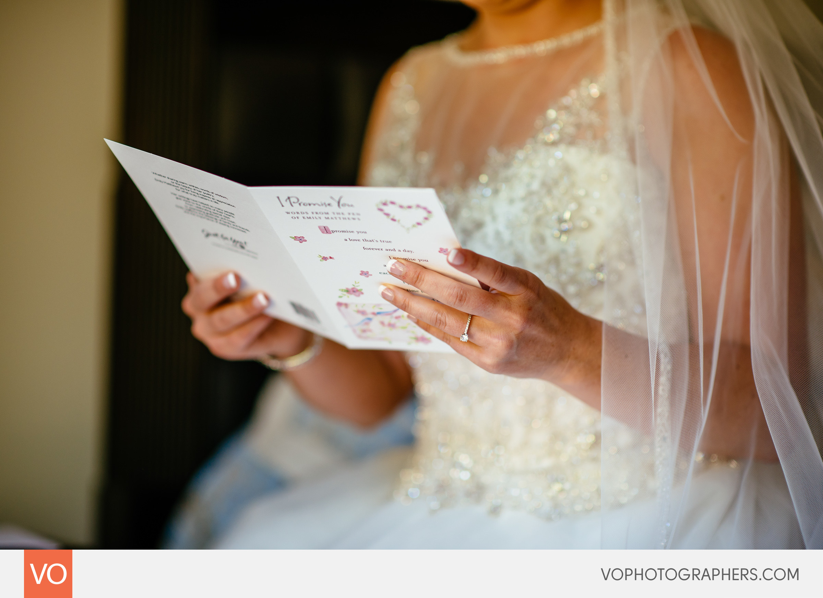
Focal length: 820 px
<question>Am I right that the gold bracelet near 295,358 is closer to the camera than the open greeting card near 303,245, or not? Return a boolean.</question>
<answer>false</answer>
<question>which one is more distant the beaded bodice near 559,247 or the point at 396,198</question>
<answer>the beaded bodice near 559,247</answer>
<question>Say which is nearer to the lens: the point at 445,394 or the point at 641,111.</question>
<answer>the point at 641,111</answer>
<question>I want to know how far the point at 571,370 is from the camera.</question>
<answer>51.0 cm</answer>
